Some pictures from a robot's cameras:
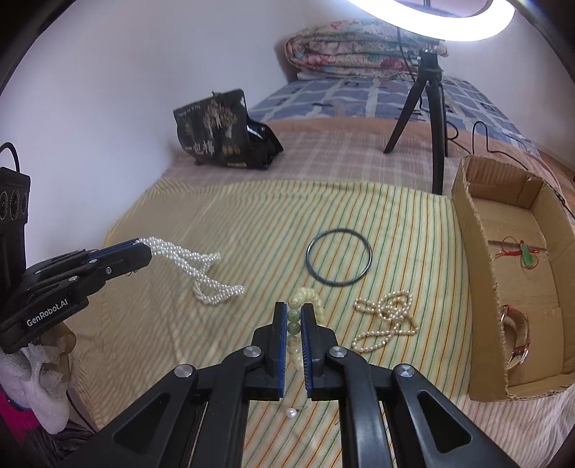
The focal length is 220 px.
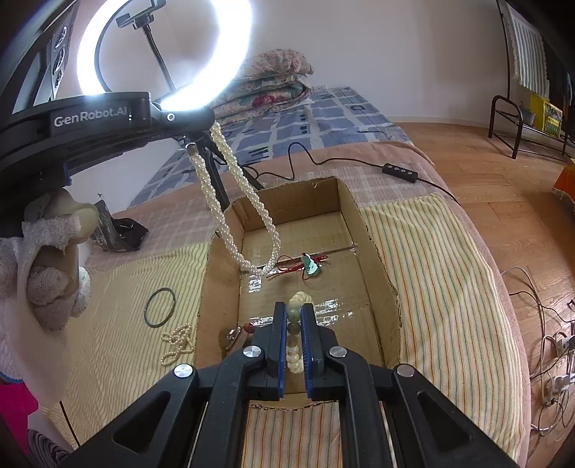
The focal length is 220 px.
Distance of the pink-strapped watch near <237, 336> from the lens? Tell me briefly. That's 0.208 metres.
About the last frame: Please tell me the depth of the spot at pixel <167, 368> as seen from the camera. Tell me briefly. Maybe 0.229 metres.
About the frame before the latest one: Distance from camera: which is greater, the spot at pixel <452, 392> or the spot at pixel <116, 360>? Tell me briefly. The spot at pixel <116, 360> lies farther out.
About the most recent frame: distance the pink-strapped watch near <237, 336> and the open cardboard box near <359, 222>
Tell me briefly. Roughly 0.177 metres in a straight line.
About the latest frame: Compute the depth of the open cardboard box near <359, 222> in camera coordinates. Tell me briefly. 0.233 metres, roughly.
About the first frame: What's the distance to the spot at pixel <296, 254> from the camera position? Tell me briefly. Somewhere near 0.242 metres.
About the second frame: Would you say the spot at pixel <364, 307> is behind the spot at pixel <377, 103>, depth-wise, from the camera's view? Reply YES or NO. NO
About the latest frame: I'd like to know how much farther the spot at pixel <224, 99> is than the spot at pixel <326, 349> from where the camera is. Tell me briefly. That's about 0.785 metres.
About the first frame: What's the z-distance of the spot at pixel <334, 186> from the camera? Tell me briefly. About 0.288 metres from the camera.
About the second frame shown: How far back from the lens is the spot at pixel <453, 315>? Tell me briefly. Approximately 0.182 metres.
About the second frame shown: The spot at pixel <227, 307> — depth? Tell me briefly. It's roughly 0.242 metres from the lens.
